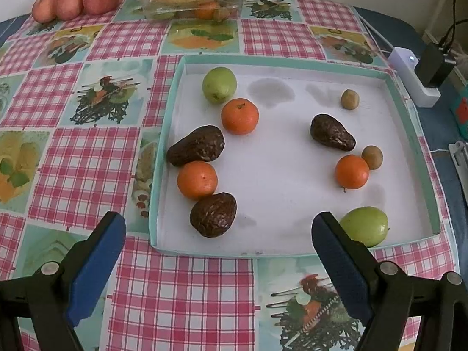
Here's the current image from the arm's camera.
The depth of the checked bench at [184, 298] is 19.0 cm.
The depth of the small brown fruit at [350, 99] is 28.5 cm.
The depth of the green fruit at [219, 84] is 27.3 cm.
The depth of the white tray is 25.0 cm.
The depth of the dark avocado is 23.7 cm.
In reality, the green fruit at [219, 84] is 3.8 cm wide.
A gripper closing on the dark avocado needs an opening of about 2.8 cm.
